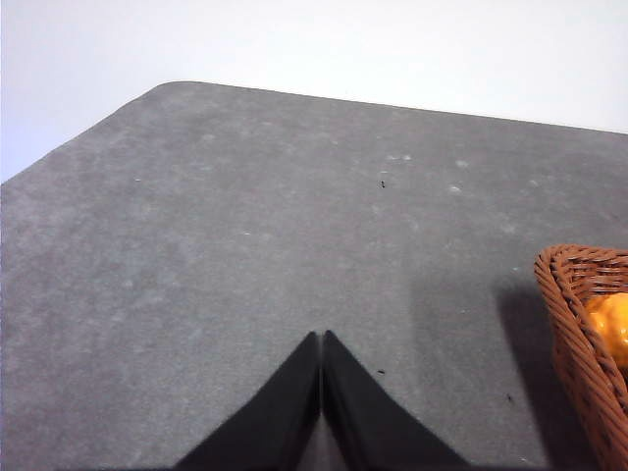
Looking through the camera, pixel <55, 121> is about 77.1 cm away.
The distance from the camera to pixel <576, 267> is 27.9 cm.
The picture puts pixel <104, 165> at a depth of 45.7 cm.
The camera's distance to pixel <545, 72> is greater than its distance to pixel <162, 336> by 40.4 cm.
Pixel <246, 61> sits 70.6 cm from the camera.
